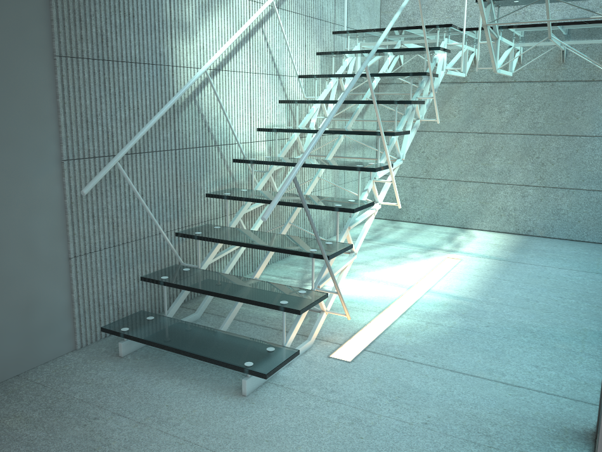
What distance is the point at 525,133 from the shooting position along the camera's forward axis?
173 inches

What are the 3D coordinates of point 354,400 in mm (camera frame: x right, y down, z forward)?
(191, 621, 2017)

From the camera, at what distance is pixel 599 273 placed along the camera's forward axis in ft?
11.6

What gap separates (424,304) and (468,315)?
24cm

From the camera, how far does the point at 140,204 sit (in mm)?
2623

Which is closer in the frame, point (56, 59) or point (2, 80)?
point (2, 80)

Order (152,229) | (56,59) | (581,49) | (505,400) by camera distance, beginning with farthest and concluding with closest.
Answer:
1. (581,49)
2. (152,229)
3. (56,59)
4. (505,400)

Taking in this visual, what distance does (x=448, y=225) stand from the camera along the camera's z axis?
484 cm

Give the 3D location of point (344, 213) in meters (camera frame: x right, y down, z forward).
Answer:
(0.36, -0.10, 4.60)

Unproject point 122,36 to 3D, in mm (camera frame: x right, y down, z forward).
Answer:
(-774, -822, 2418)

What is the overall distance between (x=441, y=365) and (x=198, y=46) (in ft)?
6.31

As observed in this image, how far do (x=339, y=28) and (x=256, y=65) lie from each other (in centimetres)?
117

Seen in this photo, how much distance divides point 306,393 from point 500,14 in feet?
11.6

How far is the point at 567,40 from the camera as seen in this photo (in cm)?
413

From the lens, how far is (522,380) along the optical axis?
216 cm

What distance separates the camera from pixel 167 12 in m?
2.63

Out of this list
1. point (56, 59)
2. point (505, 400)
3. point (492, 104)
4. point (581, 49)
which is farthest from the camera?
point (492, 104)

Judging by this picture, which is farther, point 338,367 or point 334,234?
point 334,234

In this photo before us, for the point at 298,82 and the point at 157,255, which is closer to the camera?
the point at 157,255

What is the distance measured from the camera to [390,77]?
3.30 m

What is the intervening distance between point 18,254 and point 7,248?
51 mm

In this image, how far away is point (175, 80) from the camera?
8.95ft

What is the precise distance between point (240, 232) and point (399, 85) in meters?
2.72
